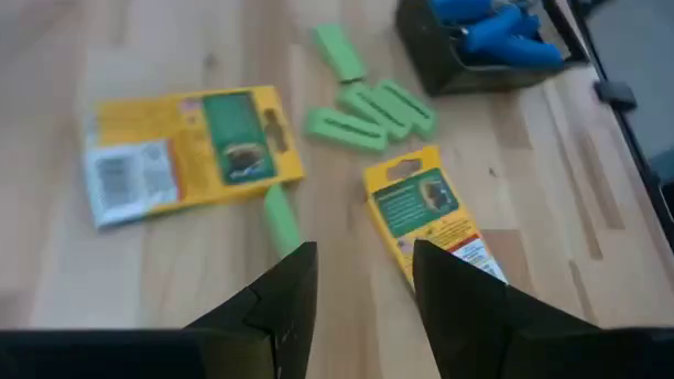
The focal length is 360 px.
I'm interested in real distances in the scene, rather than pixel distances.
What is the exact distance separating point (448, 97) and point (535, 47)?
0.256ft

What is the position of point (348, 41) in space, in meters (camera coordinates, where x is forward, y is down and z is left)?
(0.283, -0.117, -0.009)

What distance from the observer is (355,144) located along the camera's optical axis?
25.2 centimetres

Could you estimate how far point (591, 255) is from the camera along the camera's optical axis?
0.991 feet

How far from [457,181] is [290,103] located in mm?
143

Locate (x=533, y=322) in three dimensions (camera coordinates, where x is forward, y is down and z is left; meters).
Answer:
(0.060, 0.022, -0.033)

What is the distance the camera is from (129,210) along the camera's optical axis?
0.616 feet

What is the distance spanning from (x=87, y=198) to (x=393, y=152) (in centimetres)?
19.7

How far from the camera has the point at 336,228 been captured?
233 mm

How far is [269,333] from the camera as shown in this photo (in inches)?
2.20

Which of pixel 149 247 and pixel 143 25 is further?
pixel 143 25

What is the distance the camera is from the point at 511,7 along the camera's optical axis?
0.289 m

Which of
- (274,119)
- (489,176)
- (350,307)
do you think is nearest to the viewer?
(350,307)

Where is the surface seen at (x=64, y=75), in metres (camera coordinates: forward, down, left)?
(0.210, -0.068, 0.162)

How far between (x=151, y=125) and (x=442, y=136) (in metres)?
0.214

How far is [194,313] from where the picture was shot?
0.615ft

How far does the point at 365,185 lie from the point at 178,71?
14.7cm

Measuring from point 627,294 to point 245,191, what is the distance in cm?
32.5

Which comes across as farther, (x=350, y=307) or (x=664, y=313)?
(x=664, y=313)

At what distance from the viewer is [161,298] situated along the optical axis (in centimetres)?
18.5

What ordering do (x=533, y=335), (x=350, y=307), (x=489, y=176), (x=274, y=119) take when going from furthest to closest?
(x=489, y=176) > (x=274, y=119) > (x=350, y=307) > (x=533, y=335)

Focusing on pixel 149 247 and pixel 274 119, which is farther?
pixel 274 119

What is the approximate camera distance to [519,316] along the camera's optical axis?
2.42 inches
